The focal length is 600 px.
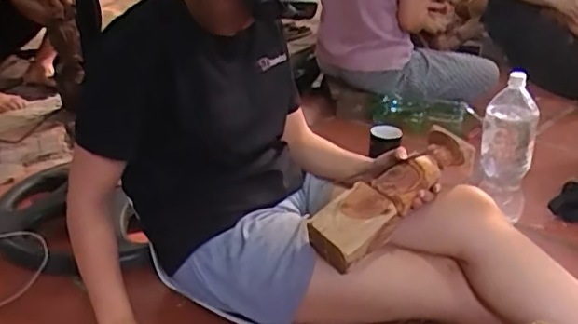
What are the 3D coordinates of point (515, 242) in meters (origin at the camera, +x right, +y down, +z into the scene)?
(0.333, 0.119, 0.883)

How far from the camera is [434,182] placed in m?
0.924

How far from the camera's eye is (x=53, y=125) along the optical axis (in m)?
1.396

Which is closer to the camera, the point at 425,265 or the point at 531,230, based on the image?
the point at 425,265

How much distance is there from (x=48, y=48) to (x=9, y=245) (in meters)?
0.670

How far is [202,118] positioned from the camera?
93.8 cm

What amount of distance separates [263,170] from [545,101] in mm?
1163

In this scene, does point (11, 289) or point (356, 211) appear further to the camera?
point (11, 289)

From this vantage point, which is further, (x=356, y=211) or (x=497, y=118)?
(x=497, y=118)

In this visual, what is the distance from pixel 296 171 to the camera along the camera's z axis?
41.00 inches

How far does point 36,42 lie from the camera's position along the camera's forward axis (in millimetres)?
1717

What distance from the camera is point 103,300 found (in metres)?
0.869

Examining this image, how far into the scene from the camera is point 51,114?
1.397 meters

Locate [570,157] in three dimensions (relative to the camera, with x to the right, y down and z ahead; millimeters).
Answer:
(710, -11, 1515)

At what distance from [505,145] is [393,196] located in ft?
1.316

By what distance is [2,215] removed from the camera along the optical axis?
3.877 ft

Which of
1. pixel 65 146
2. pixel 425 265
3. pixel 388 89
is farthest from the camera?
pixel 388 89

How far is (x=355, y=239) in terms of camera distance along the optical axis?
858 mm

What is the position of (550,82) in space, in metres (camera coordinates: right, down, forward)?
(0.810, -0.247, 1.858)

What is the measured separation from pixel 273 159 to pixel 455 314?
38.6cm

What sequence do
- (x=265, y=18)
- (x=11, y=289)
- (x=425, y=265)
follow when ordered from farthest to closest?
(x=11, y=289)
(x=425, y=265)
(x=265, y=18)

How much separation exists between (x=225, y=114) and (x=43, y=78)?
89.3 cm

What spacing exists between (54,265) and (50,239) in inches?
2.44
